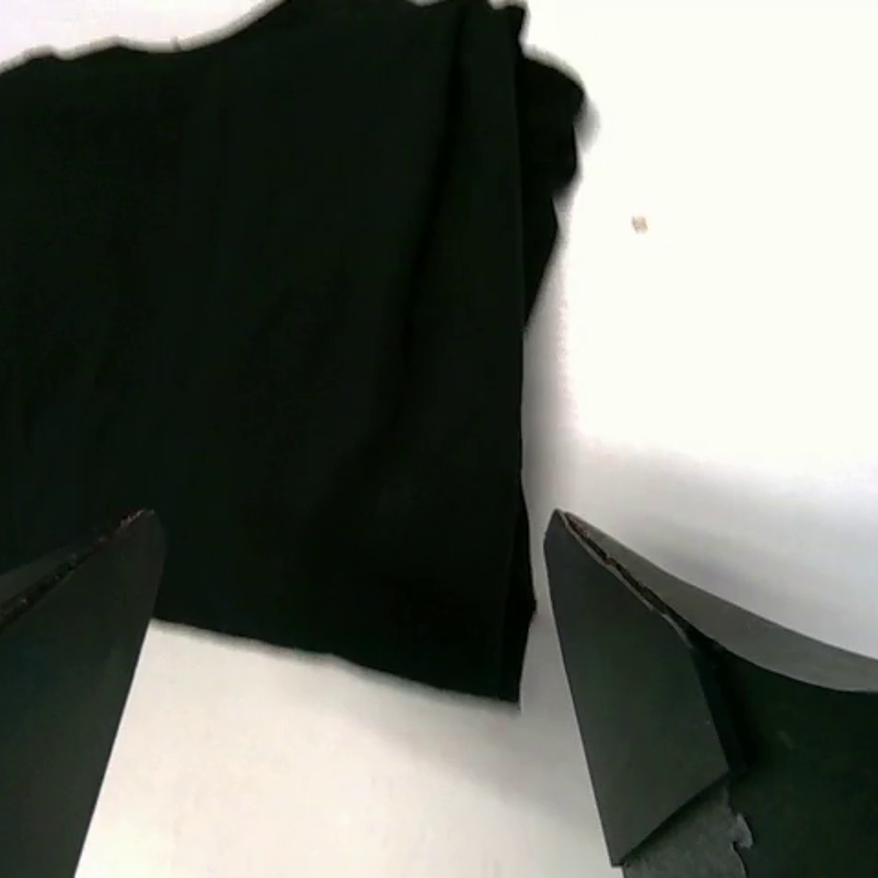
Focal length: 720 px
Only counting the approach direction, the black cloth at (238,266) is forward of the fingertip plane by 0.15 metres.
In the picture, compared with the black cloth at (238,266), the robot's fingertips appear lower.
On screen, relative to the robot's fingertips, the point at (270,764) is lower.
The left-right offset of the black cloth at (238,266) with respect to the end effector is 0.05 metres left.
